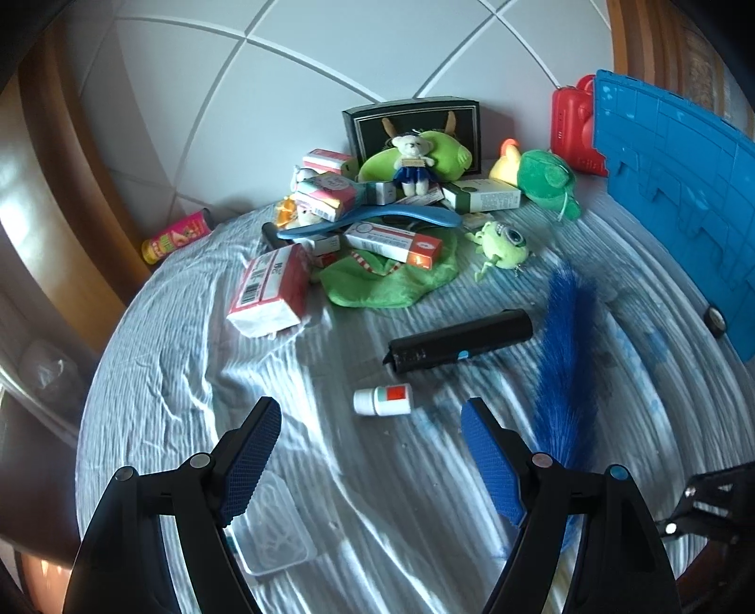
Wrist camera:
If you spun the picture half a turn, which of the small white pill bottle near x=383, y=399 or the chips can near x=197, y=225 would sit lower in the frame? The chips can
Suppose a depth sensor read the chips can near x=197, y=225 as exactly as far away as the small white pill bottle near x=383, y=399, and the reading for the small white pill bottle near x=383, y=399 was accurate. Was the reading for the chips can near x=197, y=225 too high or too low? Too low
Which way, left or right, would the chips can near x=197, y=225 travel in the picture if someone kicked it straight at the small white pill bottle near x=383, y=399? Right
Which side of the chips can near x=197, y=225 is the small white pill bottle near x=383, y=399 not on, right or left? Left
